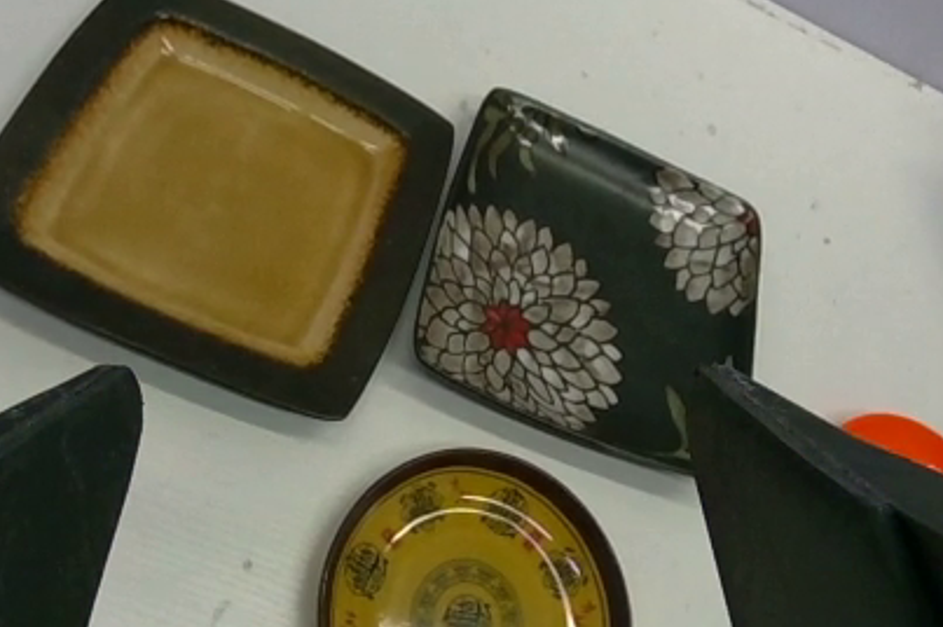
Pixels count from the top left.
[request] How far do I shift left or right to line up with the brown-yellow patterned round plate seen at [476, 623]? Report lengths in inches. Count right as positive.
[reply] 0.8
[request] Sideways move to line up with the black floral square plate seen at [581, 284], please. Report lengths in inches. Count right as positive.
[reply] 3.2
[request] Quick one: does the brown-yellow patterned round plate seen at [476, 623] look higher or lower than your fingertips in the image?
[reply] Lower
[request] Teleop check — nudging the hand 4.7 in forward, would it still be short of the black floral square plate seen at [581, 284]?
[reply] Yes
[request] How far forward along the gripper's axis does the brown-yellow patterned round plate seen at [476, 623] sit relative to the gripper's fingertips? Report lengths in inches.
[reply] 2.3
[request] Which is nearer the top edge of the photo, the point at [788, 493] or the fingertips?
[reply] The fingertips
